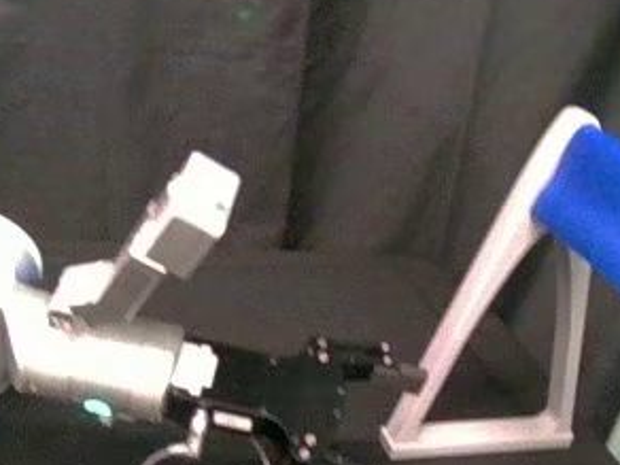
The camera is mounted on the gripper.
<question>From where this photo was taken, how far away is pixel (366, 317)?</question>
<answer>roughly 827 millimetres</answer>
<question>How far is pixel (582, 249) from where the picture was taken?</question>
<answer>roughly 505 millimetres</answer>
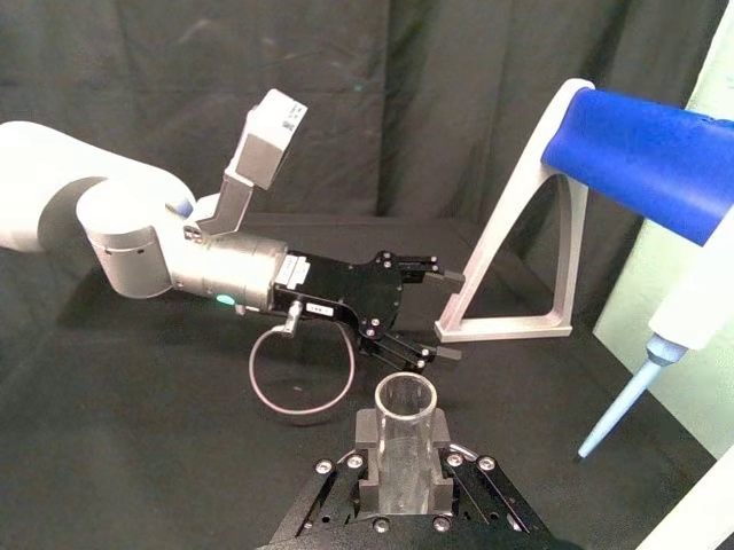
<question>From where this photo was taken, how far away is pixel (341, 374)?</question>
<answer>roughly 437 millimetres</answer>
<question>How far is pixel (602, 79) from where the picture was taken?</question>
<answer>roughly 719 millimetres</answer>
